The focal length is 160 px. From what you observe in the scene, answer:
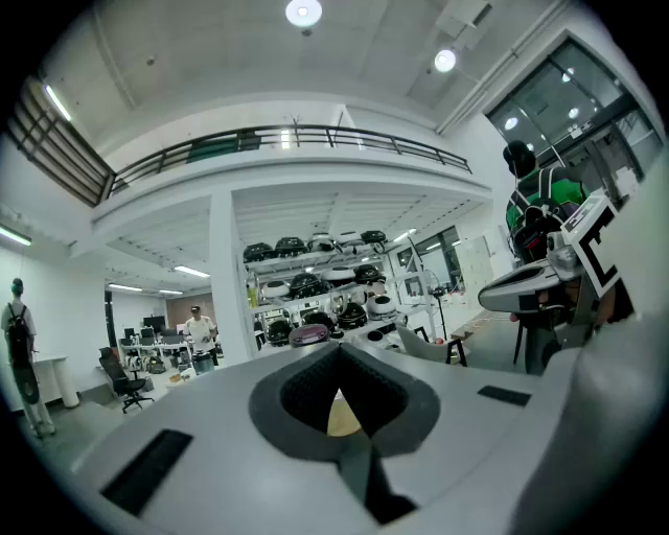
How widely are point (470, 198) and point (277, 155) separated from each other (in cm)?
374.1

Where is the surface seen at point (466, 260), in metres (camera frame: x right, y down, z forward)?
(3.566, -0.120, 3.616)

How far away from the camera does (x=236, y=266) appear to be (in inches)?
51.95

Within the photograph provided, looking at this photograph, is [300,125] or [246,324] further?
[300,125]

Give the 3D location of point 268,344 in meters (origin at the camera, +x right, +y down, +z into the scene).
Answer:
(-0.709, 0.824, 1.463)

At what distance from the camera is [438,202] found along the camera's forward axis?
10.672 feet

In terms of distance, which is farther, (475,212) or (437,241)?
(437,241)

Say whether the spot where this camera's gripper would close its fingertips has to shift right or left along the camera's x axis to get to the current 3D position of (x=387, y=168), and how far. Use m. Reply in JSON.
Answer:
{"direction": "right", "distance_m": 0.694}

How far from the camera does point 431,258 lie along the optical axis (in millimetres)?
5305

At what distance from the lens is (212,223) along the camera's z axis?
125.6 cm

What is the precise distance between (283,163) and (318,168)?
0.40 m

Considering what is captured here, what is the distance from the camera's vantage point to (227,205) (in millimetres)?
1322

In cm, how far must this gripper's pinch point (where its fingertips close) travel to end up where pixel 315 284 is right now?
143.7

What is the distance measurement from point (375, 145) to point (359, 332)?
293.1 centimetres

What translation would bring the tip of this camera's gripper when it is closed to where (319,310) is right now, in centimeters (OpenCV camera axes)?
(-19.9, 45.8, 160.2)

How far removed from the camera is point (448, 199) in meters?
3.07

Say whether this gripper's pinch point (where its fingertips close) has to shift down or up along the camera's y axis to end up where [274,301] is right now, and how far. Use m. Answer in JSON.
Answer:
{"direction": "down", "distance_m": 0.276}

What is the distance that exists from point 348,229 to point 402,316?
8.707ft

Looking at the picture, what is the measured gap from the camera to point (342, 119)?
270.9 cm

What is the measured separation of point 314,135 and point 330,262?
6.707ft

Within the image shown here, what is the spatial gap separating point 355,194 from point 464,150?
149.79 inches

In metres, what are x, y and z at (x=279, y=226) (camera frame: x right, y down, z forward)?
(-1.089, -0.746, 2.880)

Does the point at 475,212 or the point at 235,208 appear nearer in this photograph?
the point at 235,208

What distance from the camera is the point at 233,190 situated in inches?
53.88

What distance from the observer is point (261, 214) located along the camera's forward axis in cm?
237.0

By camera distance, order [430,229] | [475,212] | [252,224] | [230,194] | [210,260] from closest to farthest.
[210,260] < [230,194] < [252,224] < [475,212] < [430,229]

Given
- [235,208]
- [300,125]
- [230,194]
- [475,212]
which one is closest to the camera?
[230,194]
